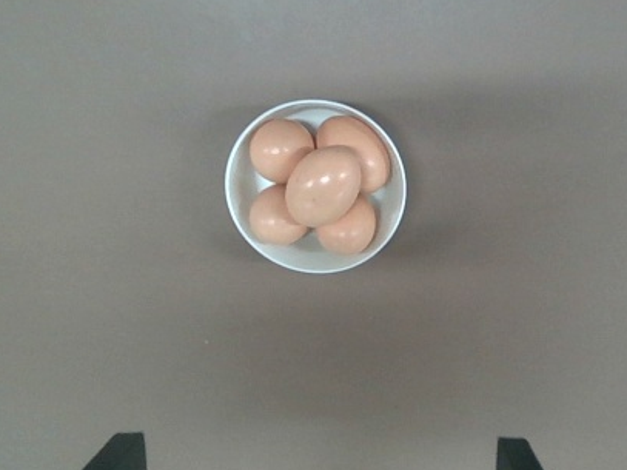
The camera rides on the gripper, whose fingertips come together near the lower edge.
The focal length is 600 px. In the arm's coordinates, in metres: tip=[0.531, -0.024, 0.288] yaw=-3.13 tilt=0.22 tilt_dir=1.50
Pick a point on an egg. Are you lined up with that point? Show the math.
Egg: at (325, 179)
Spot straight below the gripper: (351, 209)
Offset right in the picture ≈ -0.015 m
Offset up in the picture ≈ 0.022 m
Picture right, in the arm's axes = (cos(yaw), sin(yaw)) = (cos(-3.13), sin(-3.13)) = (-1.000, -0.012)
Picture up, in the arm's axes = (-sin(yaw), cos(yaw)) = (0.012, -1.000)
Move = offset right * picture right + offset up * picture up = -0.015 * (-1.000, -0.012) + 0.022 * (0.012, -1.000) = (0.015, -0.022) m
Target = tip + move = (0.531, -0.024) + (0.015, -0.022) = (0.546, -0.046) m
Length of the move = sqrt(0.015^2 + (-0.022)^2) = 0.027 m
Lined up (within 0.02 m)? 0.027 >= 0.02, so no
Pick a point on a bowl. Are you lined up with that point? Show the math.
Bowl: at (305, 256)
Spot straight below the gripper: (351, 209)
Offset right in the picture ≈ -0.033 m
Offset up in the picture ≈ -0.042 m
Picture right, in the arm's axes = (cos(yaw), sin(yaw)) = (cos(-3.13), sin(-3.13)) = (-1.000, -0.012)
Picture up, in the arm's axes = (-sin(yaw), cos(yaw)) = (0.012, -1.000)
Move = offset right * picture right + offset up * picture up = -0.033 * (-1.000, -0.012) + (-0.042) * (0.012, -1.000) = (0.032, 0.042) m
Target = tip + move = (0.531, -0.024) + (0.032, 0.042) = (0.563, 0.018) m
Length of the move = sqrt(0.032^2 + 0.042^2) = 0.053 m
Lined up (within 0.02 m)? 0.053 >= 0.02, so no
